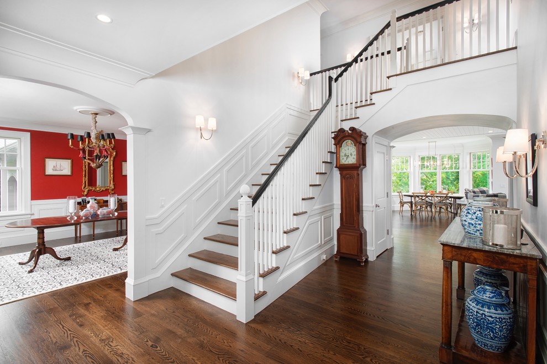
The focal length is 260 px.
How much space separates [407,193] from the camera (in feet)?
38.0

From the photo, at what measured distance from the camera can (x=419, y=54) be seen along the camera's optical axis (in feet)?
23.6

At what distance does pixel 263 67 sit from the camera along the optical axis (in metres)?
5.10

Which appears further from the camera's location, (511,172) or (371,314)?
(511,172)

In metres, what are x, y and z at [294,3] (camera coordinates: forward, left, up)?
(1.86, -0.15, 1.30)

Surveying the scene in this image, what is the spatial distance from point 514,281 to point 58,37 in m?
4.94

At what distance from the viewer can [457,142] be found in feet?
33.7

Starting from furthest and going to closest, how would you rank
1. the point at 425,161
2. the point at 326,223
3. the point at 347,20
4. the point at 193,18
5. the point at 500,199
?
the point at 425,161, the point at 347,20, the point at 326,223, the point at 500,199, the point at 193,18

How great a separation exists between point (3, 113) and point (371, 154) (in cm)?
719

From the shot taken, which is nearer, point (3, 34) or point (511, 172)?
point (3, 34)

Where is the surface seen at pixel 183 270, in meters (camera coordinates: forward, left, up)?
(3.46, 1.22, -1.20)

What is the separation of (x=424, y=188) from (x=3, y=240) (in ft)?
45.3

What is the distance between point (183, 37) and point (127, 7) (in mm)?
492

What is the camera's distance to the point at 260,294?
2.77m

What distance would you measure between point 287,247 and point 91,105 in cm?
431

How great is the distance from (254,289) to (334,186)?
267 cm

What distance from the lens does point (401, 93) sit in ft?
13.6

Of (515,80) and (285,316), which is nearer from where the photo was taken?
(285,316)

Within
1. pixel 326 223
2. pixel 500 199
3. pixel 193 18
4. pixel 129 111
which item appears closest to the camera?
pixel 193 18

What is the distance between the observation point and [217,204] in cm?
399

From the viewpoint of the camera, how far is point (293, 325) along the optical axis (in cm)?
250

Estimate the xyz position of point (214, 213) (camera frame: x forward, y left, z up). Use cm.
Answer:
(393, 91, -48)

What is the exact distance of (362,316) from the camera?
2646 mm
